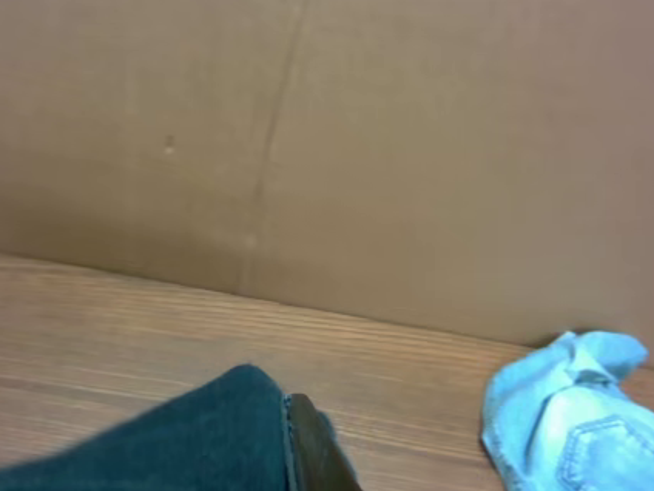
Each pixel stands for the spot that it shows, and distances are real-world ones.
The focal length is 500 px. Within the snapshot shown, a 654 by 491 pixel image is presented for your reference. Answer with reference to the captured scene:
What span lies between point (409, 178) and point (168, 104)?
25.1cm

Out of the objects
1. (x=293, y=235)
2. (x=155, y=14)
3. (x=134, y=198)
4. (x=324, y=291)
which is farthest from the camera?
(x=324, y=291)

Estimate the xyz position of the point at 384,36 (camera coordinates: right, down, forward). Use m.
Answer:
(0.048, -0.176, 0.424)

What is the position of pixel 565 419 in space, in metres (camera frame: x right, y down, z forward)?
(0.272, 0.199, 0.607)

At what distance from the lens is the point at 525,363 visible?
2.134ft

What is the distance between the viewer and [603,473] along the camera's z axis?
0.570 metres

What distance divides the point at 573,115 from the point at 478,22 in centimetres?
13.3

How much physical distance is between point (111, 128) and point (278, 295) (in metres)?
0.292

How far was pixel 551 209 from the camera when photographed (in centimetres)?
55.5

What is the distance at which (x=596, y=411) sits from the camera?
61.8 centimetres

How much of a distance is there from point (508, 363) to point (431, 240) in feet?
0.728

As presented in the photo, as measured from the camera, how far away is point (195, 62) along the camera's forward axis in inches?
16.96

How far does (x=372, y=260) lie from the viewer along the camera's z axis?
0.604 m

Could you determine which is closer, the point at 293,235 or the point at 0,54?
the point at 0,54

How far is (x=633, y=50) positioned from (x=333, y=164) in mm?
270

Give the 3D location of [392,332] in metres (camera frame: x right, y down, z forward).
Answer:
(0.083, 0.113, 0.668)

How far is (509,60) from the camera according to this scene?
0.443 metres

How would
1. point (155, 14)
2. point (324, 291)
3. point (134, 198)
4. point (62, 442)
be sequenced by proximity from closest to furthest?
point (155, 14) → point (62, 442) → point (134, 198) → point (324, 291)

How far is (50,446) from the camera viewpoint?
468mm

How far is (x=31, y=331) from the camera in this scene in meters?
0.540

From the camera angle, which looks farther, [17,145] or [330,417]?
[330,417]

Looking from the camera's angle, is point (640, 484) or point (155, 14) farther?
point (640, 484)

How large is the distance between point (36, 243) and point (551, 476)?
65.1 cm
